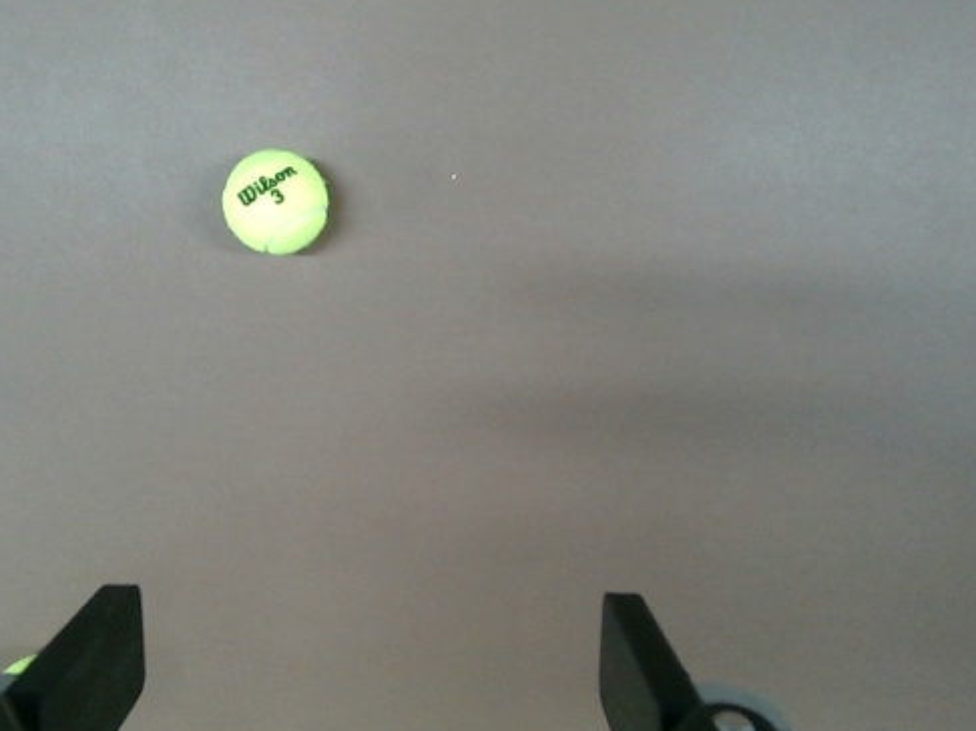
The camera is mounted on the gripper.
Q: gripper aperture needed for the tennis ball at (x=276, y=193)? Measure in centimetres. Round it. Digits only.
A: 7
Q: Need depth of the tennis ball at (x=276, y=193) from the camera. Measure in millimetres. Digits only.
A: 493
